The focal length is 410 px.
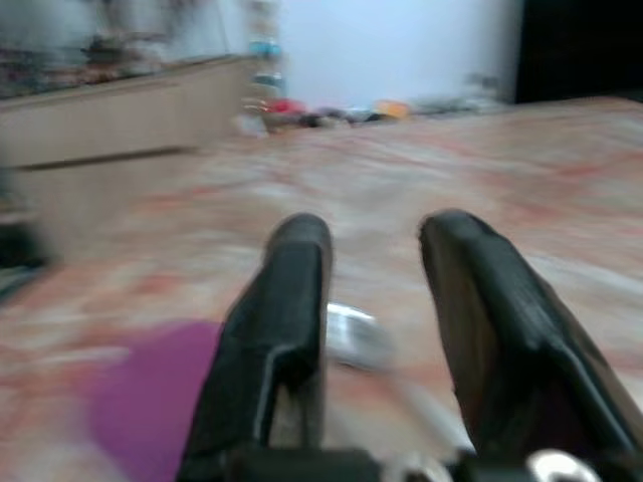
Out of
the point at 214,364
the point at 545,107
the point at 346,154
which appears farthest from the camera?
the point at 545,107

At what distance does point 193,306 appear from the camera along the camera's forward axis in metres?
0.361

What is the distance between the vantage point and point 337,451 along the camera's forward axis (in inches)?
2.09

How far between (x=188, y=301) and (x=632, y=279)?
14.82 inches

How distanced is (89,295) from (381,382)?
31.3 cm

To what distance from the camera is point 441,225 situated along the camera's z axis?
9.0 centimetres

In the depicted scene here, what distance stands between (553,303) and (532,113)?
1.042 m

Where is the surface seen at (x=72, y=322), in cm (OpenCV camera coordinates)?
(-22.4, 7.7, 36.2)

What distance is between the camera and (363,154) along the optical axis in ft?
2.680

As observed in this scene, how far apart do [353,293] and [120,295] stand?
0.232 m

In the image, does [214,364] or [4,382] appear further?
[4,382]

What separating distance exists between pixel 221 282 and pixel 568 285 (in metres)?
0.306

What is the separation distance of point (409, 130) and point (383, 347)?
2.477ft

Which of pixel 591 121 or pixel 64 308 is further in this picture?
pixel 591 121

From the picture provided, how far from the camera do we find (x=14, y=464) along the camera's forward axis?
231 millimetres

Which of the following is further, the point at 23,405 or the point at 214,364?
the point at 23,405

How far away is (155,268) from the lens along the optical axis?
440mm

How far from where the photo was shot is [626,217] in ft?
1.379

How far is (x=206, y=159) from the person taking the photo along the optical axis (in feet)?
2.965

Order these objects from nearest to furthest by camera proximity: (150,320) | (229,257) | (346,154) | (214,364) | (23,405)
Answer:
(214,364) → (23,405) → (150,320) → (229,257) → (346,154)

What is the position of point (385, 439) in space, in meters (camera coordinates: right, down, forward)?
(0.035, 0.108, 0.214)

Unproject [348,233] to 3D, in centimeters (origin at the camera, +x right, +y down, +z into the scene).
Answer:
(3.1, -0.5, 46.4)

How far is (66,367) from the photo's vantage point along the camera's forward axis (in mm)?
306
